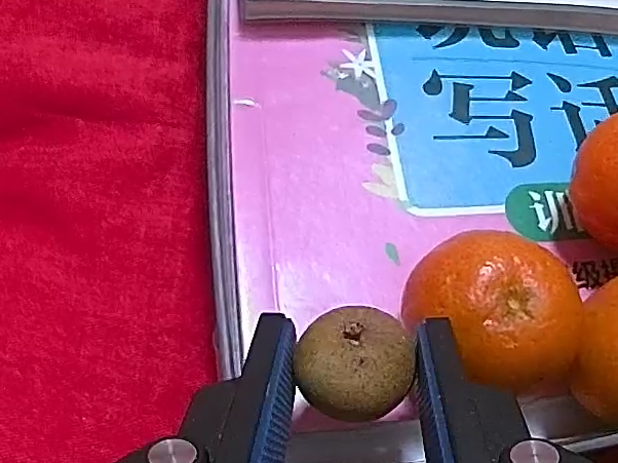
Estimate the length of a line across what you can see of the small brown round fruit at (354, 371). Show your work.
True size ~ 2.1 cm
Edges: (354, 307), (354, 421)
Size in the image = 421 - 307 = 114 px
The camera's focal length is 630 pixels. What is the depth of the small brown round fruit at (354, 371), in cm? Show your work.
Distance = focal length * true size / size in the image = 630 * 2.1 / 114 = 11.6 cm
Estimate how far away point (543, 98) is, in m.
0.210
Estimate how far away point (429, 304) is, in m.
0.132
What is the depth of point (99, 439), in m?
0.128
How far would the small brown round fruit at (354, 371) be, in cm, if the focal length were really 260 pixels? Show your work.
Distance = focal length * true size / size in the image = 260 * 2.1 / 114 = 4.8 cm
